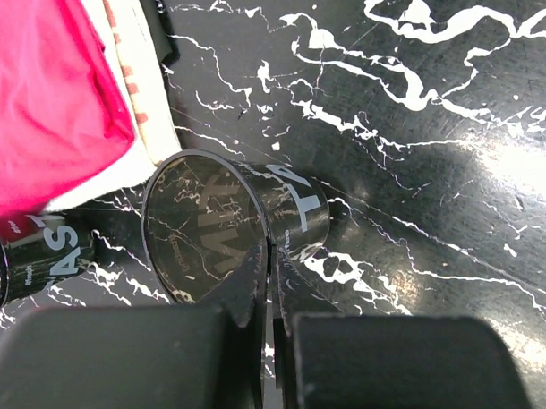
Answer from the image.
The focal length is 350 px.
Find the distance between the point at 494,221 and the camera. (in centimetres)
20.4 centimetres.
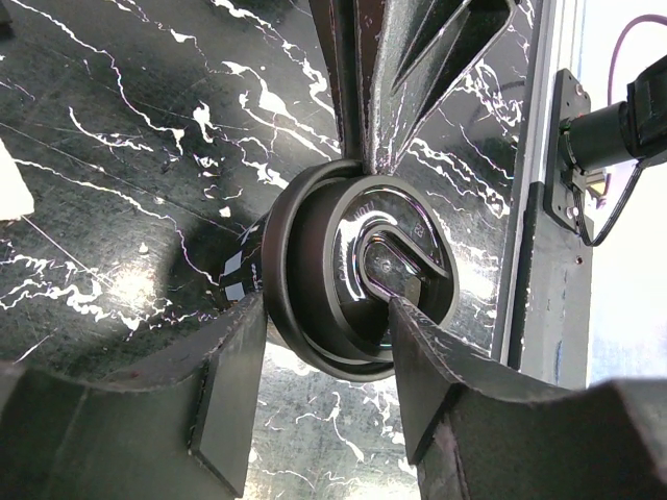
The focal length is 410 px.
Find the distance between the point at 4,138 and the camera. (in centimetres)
17.8 centimetres.
